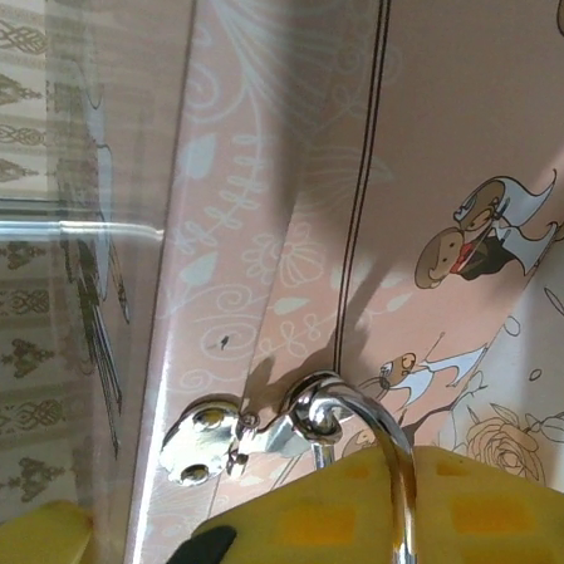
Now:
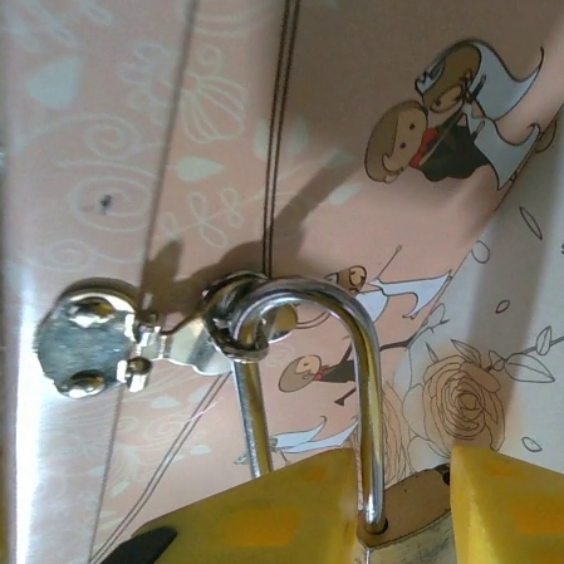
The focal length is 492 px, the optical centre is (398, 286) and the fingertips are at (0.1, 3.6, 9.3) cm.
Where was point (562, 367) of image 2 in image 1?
out of view
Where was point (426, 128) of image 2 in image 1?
[463, 244]
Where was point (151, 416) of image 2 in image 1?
[239, 493]
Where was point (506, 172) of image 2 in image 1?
[531, 261]
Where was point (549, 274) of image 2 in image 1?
out of view
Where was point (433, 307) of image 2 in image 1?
[472, 374]
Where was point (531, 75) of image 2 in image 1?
[547, 190]
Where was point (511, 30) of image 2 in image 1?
[527, 163]
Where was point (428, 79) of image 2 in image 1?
[464, 210]
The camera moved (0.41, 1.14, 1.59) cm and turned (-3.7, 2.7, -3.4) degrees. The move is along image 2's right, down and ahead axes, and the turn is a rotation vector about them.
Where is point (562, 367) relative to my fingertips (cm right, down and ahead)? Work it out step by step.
Match in image 1: out of view, so can't triangulate
Depth by eye ≈ 9.8 cm
Right of the camera = (x − centre x) × depth ÷ focal length = (562 − 398) × 9.8 ÷ 492 = 3.3 cm
Down from the camera = (y − centre y) × depth ÷ focal length = (367 − 286) × 9.8 ÷ 492 = 1.6 cm
From the fingertips = (right, down, depth) − fingertips = (3.3, 1.6, 9.8) − (0.1, 3.6, 9.3) = (3.2, -2.0, 0.5) cm
Between the fingers? maybe
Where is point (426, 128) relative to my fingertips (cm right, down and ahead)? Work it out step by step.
Match in image 1: (463, 244)
Lens distortion: small
With the camera's turn undone = (463, 244) rotated by (3.7, -2.7, 3.4) degrees = (443, 215)
Shift in y = 215 − 128 = 87 px
Pixels from centre = 215 − 286 = -71 px
Depth = (focal length × move down − pixels from centre × move ahead) ÷ shift = (492 × 1.14 − (-71) × 1.59) ÷ 87 = (560.88 − (-112.89)) ÷ 87 = 673.77 ÷ 87 = 7.7 cm
Right of the camera = (x − centre x) × depth ÷ focal length = (426 − 398) × 7.7 ÷ 492 = 0.4 cm
Down from the camera = (y − centre y) × depth ÷ focal length = (128 − 286) × 7.7 ÷ 492 = -2.5 cm
From the fingertips = (right, down, depth) − fingertips = (0.4, -2.5, 7.7) − (0.1, 3.6, 9.3) = (0.3, -6.1, -1.6) cm
Between the fingers? no
